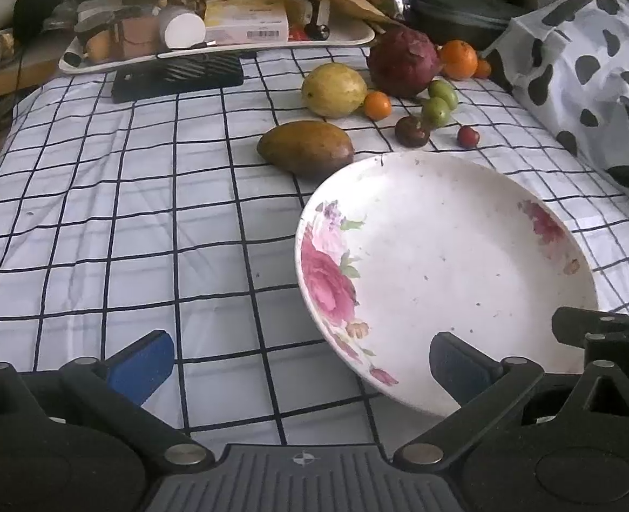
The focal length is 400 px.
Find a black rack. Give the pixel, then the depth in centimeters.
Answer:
[179,75], 38.9 centimeters

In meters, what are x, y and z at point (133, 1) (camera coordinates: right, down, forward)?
(-0.282, -0.397, 0.490)

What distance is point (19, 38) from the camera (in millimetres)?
617

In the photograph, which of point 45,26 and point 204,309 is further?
point 45,26

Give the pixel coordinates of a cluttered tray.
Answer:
(220, 40)

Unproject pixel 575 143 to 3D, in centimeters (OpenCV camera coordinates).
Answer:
(30.7, -12.8, 38.4)

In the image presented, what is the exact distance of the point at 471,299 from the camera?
0.244m

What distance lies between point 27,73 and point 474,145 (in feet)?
2.791

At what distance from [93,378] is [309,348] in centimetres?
14.9

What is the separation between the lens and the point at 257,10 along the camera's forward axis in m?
0.464

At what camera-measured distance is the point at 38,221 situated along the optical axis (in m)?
0.258

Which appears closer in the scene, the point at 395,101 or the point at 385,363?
the point at 385,363

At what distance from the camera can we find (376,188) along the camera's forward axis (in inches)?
11.22

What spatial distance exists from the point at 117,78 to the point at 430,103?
33.9 centimetres

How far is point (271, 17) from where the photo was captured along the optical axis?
1.494ft

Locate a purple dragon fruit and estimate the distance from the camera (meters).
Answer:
[403,61], 0.369 meters

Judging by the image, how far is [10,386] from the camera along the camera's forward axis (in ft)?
0.227

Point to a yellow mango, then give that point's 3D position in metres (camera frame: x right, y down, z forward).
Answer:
[334, 90], at (0.018, -0.146, 0.335)

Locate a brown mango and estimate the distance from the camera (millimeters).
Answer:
[306,148], 291 millimeters

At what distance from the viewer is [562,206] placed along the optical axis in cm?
31.7

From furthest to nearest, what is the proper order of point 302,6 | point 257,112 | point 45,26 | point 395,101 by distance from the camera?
point 45,26
point 302,6
point 395,101
point 257,112

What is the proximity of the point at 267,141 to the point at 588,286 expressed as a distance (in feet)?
0.856
